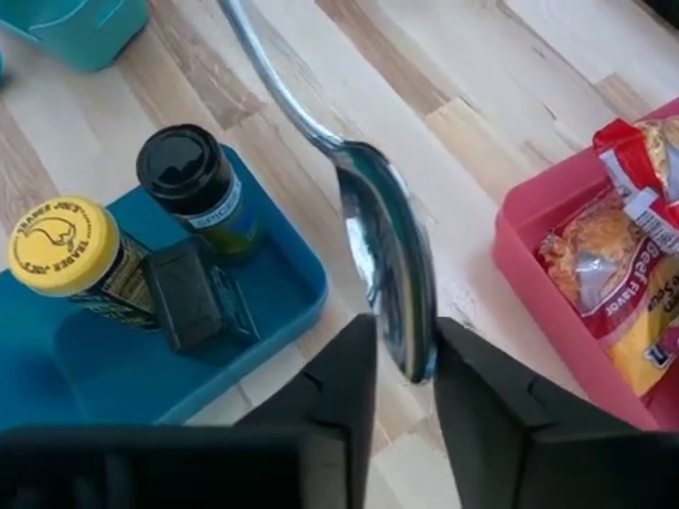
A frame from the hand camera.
The point at (674, 358) is at a depth of 10 in.
In terms of distance to the camera, between the point at (420, 373) and the point at (334, 393) the larger belongs to the point at (420, 373).
Between the point at (191, 252) and the point at (279, 122), the object deeper in the scene is the point at (279, 122).
From the viewpoint of this photo, the point at (507, 372) is 3 in away.
From the point at (334, 393) to the point at (191, 252) it is 8 in.
The range from the camera to the point at (586, 151) is 11 in.
